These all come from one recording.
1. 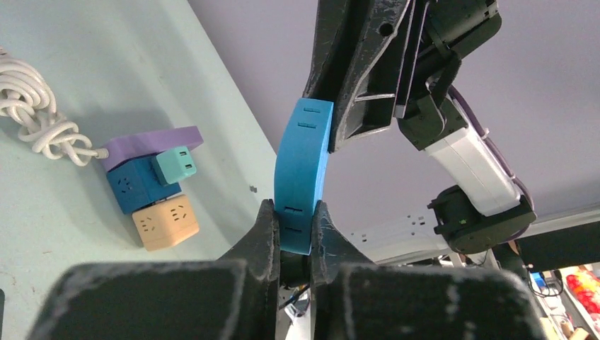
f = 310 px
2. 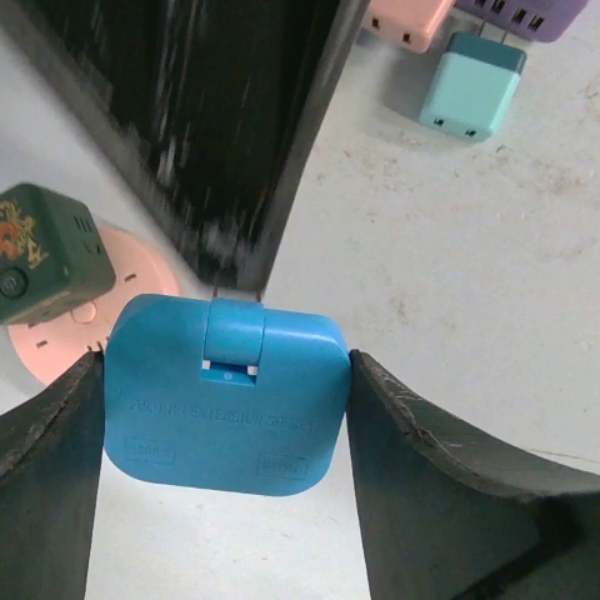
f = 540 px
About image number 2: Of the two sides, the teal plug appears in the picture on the right.
